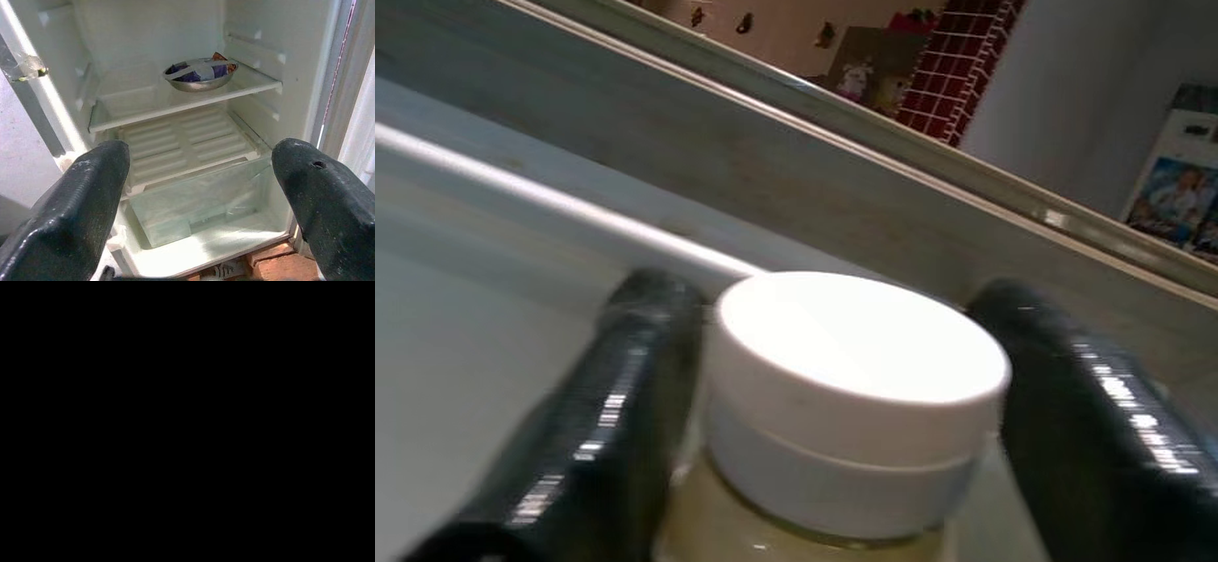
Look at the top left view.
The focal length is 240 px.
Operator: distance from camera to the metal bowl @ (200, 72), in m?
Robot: 0.493 m
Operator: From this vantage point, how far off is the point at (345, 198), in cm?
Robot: 6.2 cm
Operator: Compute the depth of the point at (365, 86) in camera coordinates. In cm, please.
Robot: 30.7 cm
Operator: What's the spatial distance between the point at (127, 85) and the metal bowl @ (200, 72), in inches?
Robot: 5.9 in
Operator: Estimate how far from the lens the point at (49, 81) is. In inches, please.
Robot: 11.4 in
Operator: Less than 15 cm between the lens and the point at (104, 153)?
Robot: Yes
